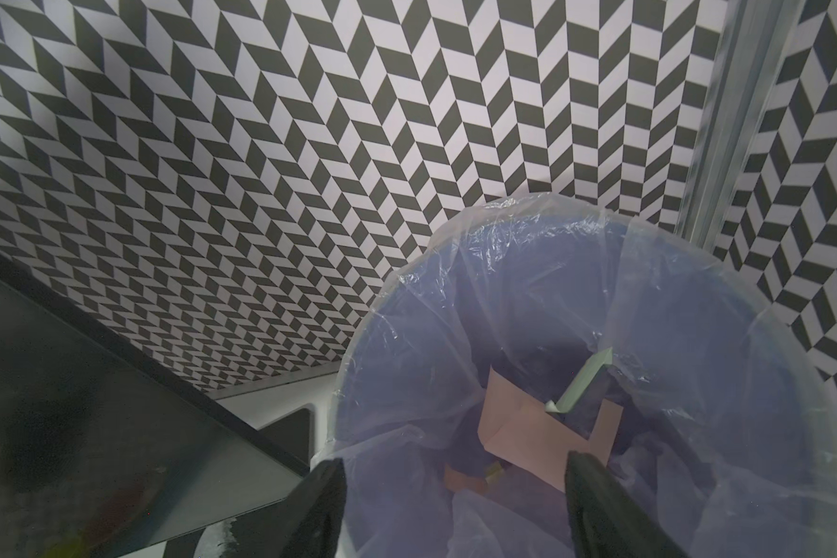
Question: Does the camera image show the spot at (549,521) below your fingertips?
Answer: yes

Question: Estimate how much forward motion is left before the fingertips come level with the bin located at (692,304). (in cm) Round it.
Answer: 10 cm

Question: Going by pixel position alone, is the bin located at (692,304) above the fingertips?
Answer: yes

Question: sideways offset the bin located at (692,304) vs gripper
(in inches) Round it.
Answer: 6 in right

